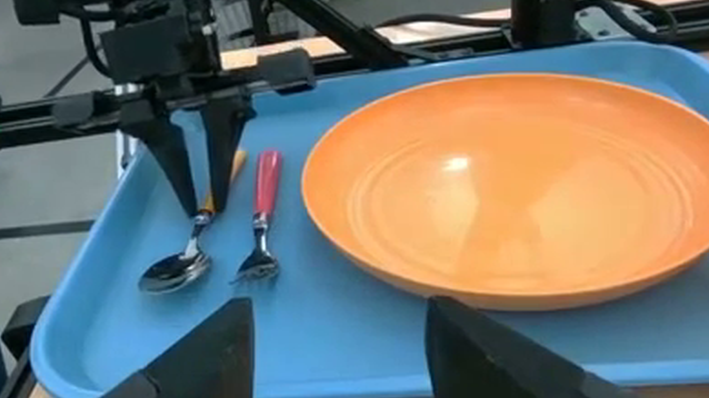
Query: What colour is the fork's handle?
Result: Pinkish red
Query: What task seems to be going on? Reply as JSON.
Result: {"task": "picking up cutlery with a robot gripper"}
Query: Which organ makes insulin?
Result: The pancreas
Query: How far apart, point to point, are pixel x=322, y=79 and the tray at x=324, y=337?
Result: 28.1 centimeters
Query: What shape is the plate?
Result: Round
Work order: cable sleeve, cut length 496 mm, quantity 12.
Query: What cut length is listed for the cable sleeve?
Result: The listed cut length is 496 mm.
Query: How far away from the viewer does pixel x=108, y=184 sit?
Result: Looks like 210.8 centimeters.
